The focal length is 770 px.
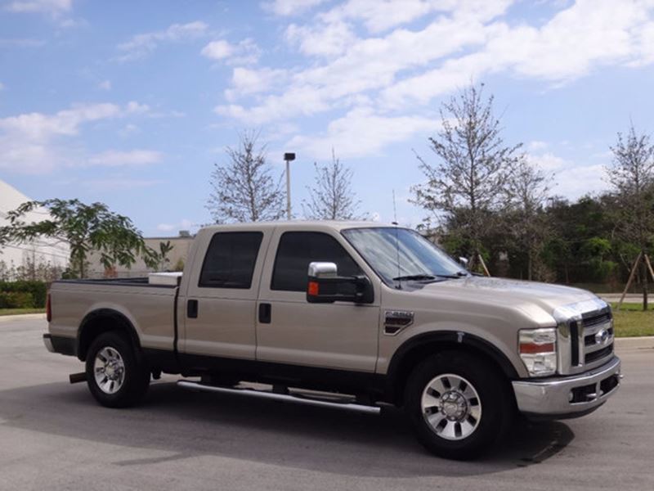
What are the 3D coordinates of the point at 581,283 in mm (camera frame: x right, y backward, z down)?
(13176, -39594, 1967)

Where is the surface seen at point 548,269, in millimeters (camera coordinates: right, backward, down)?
(9383, -32469, 1023)

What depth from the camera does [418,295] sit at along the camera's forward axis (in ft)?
21.2

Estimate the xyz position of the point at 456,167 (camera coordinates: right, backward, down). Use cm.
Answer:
(327, -1930, -197)

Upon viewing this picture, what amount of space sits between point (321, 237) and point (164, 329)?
207 centimetres

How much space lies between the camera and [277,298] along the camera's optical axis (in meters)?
7.23

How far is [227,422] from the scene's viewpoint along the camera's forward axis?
25.7 ft

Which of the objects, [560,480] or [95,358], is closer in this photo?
[560,480]

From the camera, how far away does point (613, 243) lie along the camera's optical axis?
37438 millimetres

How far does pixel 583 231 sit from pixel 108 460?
3750 cm

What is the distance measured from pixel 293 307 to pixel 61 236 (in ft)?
81.2

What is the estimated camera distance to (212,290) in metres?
7.72

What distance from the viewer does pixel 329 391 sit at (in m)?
6.99

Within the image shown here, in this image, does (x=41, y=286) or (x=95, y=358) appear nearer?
(x=95, y=358)

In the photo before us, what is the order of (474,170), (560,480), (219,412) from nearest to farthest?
(560,480) < (219,412) < (474,170)

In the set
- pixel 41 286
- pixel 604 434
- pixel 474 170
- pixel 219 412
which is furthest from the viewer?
pixel 41 286

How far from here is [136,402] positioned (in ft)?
28.2

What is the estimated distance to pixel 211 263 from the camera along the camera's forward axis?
788 centimetres

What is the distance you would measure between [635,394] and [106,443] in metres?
5.83

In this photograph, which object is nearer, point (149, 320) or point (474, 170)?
point (149, 320)

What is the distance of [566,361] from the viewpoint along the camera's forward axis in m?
5.95

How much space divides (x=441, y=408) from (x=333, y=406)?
0.99 m

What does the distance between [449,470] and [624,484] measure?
1264 mm
